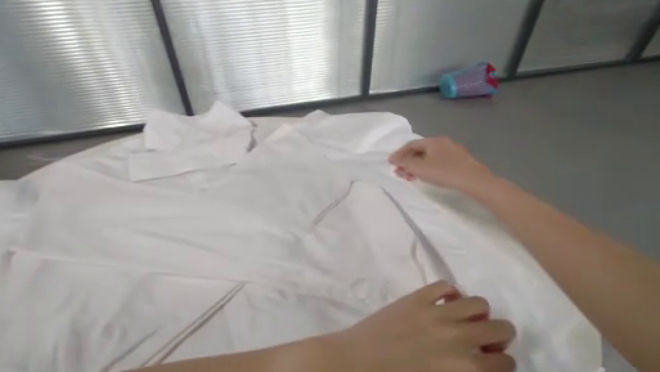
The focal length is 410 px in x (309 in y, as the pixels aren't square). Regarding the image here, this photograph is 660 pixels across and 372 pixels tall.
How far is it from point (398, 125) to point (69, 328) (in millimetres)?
595

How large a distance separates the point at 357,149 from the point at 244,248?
0.955 ft

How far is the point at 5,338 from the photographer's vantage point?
0.379m

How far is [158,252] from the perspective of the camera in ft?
1.542

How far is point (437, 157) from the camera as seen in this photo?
437mm

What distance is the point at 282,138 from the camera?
68.1 centimetres

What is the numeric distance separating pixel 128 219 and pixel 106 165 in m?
0.181

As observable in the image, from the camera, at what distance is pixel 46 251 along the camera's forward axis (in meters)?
0.470

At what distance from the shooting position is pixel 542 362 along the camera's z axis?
0.383 m

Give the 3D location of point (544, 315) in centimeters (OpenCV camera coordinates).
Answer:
(20.5, 16.4, 42.0)

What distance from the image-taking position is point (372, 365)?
0.265 meters

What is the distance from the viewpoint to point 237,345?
375mm

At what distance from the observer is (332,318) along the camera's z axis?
0.401m

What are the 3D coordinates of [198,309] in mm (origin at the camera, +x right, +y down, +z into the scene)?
(-133, 163, 407)

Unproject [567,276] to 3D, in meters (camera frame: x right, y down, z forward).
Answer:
(0.182, 0.092, 0.337)
